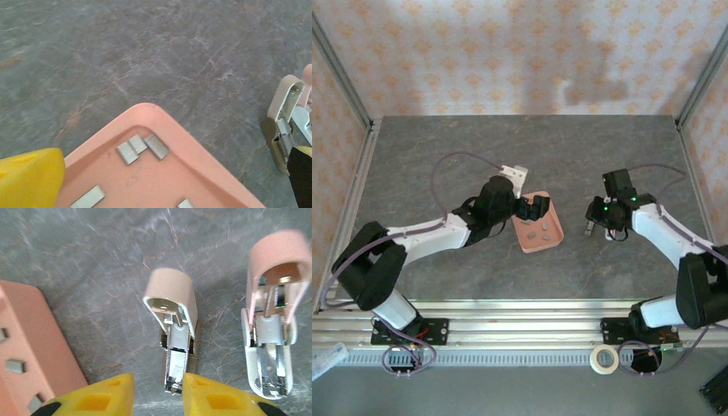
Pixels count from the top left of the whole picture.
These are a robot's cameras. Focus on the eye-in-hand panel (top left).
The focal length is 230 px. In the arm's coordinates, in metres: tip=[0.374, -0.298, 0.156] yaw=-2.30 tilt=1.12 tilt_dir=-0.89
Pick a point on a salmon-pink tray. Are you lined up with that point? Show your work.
Salmon-pink tray: pixel (158, 184)
Spot straight below the gripper: (130, 204)
Offset right in the picture ≈ 0.024 m
Offset up in the picture ≈ 0.018 m
Picture right, in the arm's axes = (cos(yaw), sin(yaw)) = (cos(-2.30), sin(-2.30)) = (-0.666, -0.746)
Picture up, in the arm's axes = (-sin(yaw), cos(yaw)) = (0.746, -0.666)
Move = offset right × picture right + offset up × picture up = 0.024 × (-0.666, -0.746) + 0.018 × (0.746, -0.666) = (-0.003, -0.030) m
Target = tip + move = (0.374, -0.298) + (-0.003, -0.030) = (0.371, -0.328) m
Distance to move = √((-0.003)² + (-0.030)²) = 0.030 m
Lined up (within 0.02 m)? 0.030 ≥ 0.02, so no
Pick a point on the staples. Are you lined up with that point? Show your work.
Staples: pixel (137, 147)
Spot straight below the gripper: (130, 204)
Offset right in the picture ≈ 0.001 m
Offset up in the picture ≈ 0.049 m
Picture right, in the arm's axes = (cos(yaw), sin(yaw)) = (cos(-2.30), sin(-2.30)) = (-0.666, -0.746)
Picture up, in the arm's axes = (-sin(yaw), cos(yaw)) = (0.746, -0.666)
Move = offset right × picture right + offset up × picture up = 0.001 × (-0.666, -0.746) + 0.049 × (0.746, -0.666) = (0.036, -0.033) m
Target = tip + move = (0.374, -0.298) + (0.036, -0.033) = (0.410, -0.331) m
Distance to move = √(0.036² + (-0.033)²) = 0.049 m
Lined up (within 0.02 m)? 0.049 ≥ 0.02, so no
